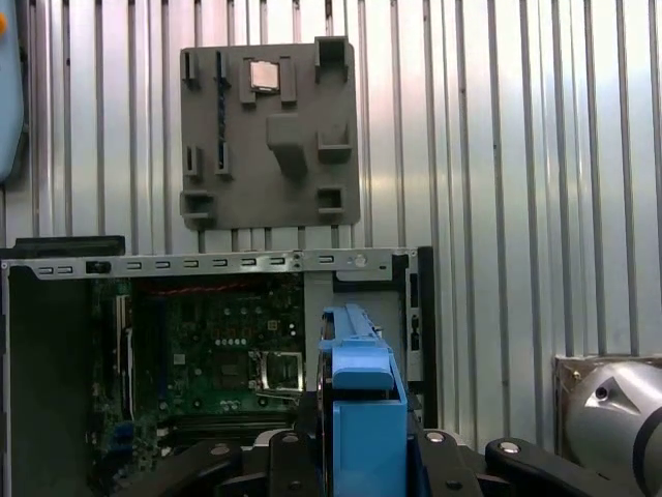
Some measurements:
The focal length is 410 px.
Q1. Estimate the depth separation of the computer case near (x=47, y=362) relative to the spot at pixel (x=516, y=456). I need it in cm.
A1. Around 27.3 centimetres

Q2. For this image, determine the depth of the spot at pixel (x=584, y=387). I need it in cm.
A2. Around 47.0 centimetres

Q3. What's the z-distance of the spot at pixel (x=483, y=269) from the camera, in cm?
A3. Around 49.3 centimetres

